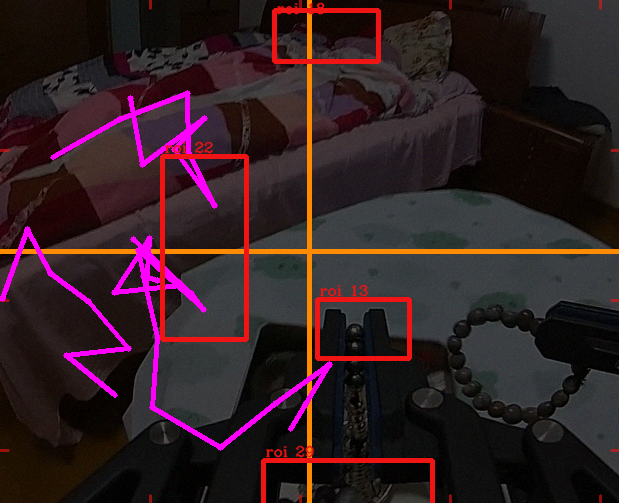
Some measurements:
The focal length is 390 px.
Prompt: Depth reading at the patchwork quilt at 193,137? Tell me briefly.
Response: It's roughly 0.89 metres from the lens.

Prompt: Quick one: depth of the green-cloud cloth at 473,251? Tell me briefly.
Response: Close to 0.44 metres.

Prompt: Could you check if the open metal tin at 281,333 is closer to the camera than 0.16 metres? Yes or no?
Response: No

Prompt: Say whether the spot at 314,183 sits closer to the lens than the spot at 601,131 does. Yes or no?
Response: Yes

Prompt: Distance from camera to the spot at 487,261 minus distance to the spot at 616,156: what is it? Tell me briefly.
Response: Close to -1.00 metres.

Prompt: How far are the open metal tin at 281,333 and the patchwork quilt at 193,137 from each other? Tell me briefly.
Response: Best guess: 0.72 metres.

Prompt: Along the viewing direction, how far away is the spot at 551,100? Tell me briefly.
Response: About 1.45 metres from the camera.

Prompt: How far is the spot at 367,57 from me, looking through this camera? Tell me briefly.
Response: Its depth is about 1.46 metres.

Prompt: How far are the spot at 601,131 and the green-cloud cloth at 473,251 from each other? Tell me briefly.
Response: Best guess: 1.45 metres.

